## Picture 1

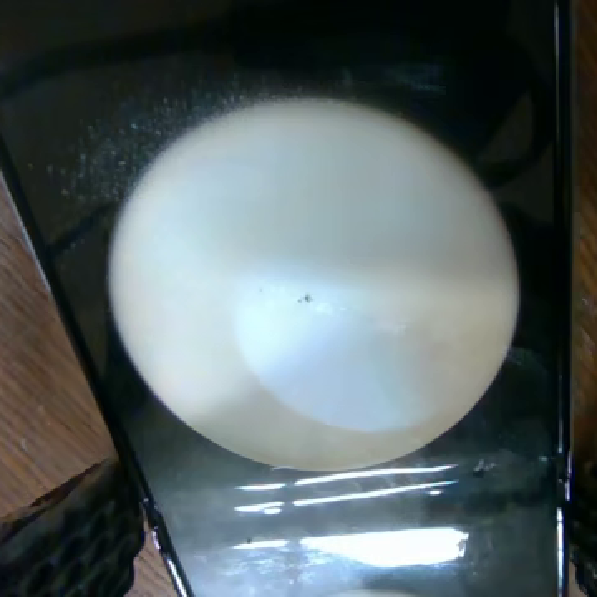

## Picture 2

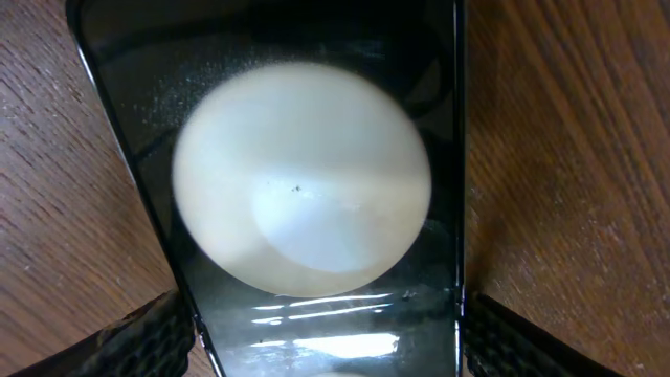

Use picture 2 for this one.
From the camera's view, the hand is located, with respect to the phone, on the right.
